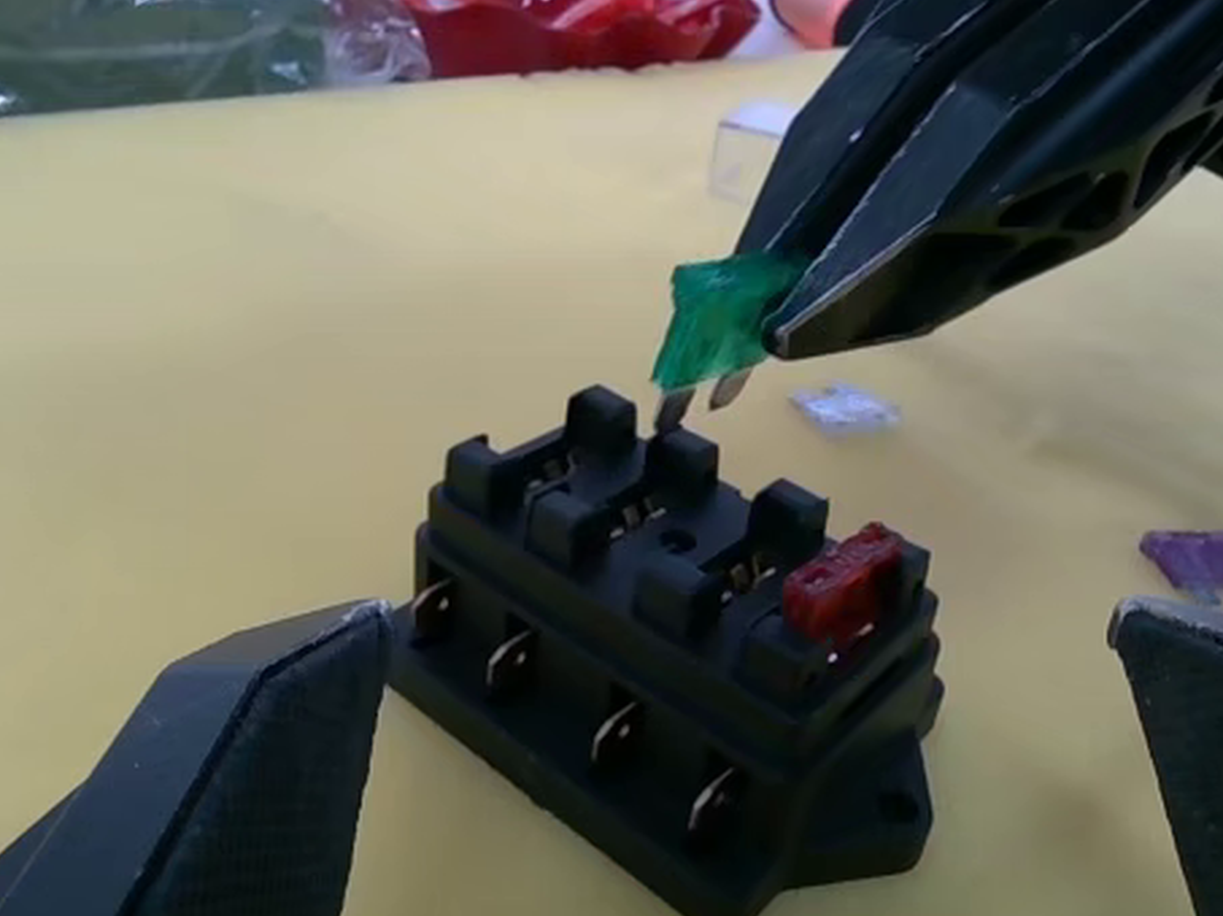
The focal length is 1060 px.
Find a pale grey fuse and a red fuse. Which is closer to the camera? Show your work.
Pale grey fuse: pixel (843, 406), depth ≈ 23.9 cm
Red fuse: pixel (843, 587), depth ≈ 12.4 cm
Compare the depths: 12.4 < 23.9
Answer: red fuse
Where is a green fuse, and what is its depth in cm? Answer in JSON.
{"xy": [714, 320], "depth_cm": 10.8}
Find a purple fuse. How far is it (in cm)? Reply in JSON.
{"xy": [1208, 560], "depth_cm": 19.9}
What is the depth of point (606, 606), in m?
0.132
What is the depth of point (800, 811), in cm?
12.5
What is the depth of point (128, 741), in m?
0.069
